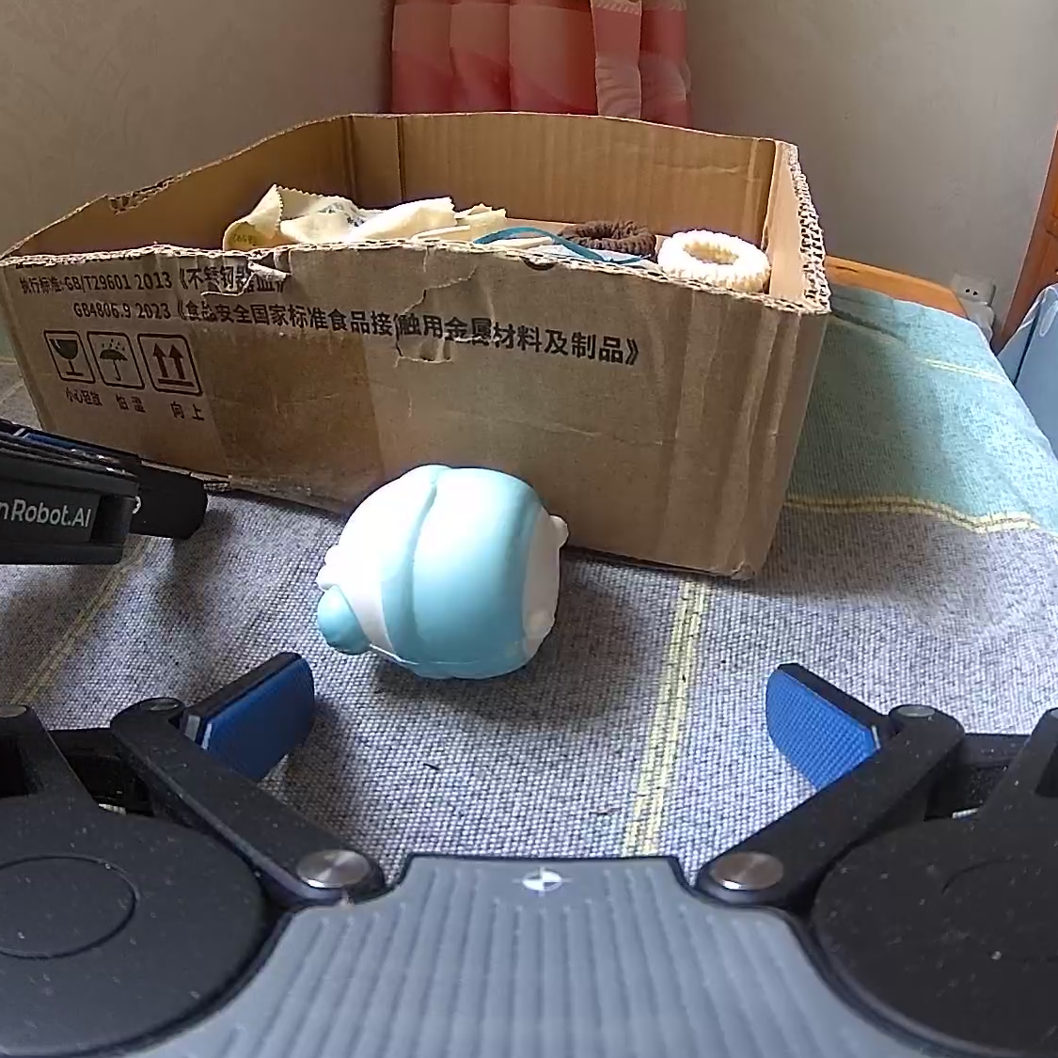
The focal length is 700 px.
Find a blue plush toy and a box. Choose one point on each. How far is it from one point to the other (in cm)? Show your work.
Blue plush toy: pixel (449, 570), depth ≈ 13.2 cm
Box: pixel (416, 368), depth ≈ 15.8 cm
Gap in the image plane ≈ 4.5 cm
Depth gap = 15.8 - 13.2 = 2.6 cm
Distance = sqrt(gap in the image plane^2 + depth gap^2) = sqrt(4.5^2 + 2.6^2) = 5.2 cm
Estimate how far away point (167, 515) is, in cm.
17.8
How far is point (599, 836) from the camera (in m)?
0.13
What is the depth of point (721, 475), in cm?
15.4
